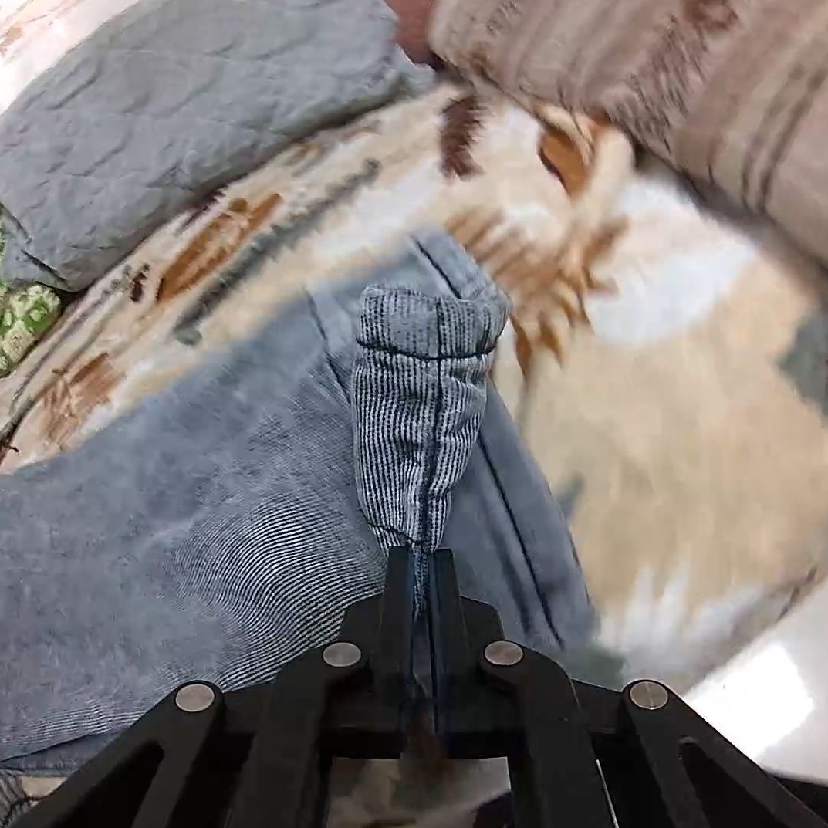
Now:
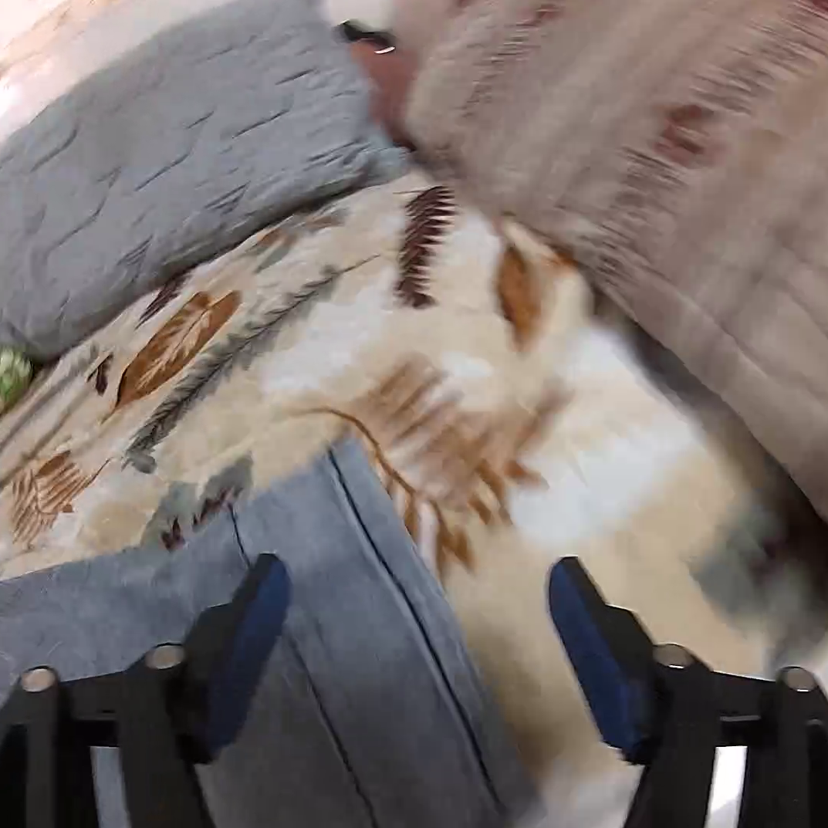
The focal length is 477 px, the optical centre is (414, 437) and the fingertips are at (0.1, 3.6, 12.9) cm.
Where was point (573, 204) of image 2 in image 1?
[609, 78]
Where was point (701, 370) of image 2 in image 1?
[745, 189]
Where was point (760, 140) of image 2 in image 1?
[773, 14]
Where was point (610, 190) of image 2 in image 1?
[642, 62]
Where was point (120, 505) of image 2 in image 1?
[165, 375]
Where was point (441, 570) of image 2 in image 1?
[526, 368]
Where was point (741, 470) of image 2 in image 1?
[801, 280]
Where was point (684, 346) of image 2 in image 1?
[726, 172]
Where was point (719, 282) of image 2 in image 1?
[752, 118]
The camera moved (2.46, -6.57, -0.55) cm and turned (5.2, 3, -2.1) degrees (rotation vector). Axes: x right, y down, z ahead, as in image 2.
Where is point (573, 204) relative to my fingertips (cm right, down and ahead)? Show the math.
In image 1: (609, 78)
Lens distortion: too large to triangulate
Depth ≈ 26.4 cm
Right of the camera ≈ 10.1 cm
Down from the camera ≈ -14.7 cm
Offset = (right, down, depth) - fingertips = (10.1, -14.7, 26.4) - (0.1, 3.6, 12.9) = (10.0, -18.3, 13.5) cm
If I closed now, would that point be between the fingertips? no
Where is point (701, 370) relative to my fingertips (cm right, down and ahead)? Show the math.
In image 1: (745, 189)
Lens distortion: too large to triangulate
Depth ≈ 19.0 cm
Right of the camera ≈ 13.2 cm
Down from the camera ≈ -3.1 cm
Offset = (right, down, depth) - fingertips = (13.2, -3.1, 19.0) - (0.1, 3.6, 12.9) = (13.1, -6.7, 6.1) cm
If I closed now, would that point be between the fingertips? no
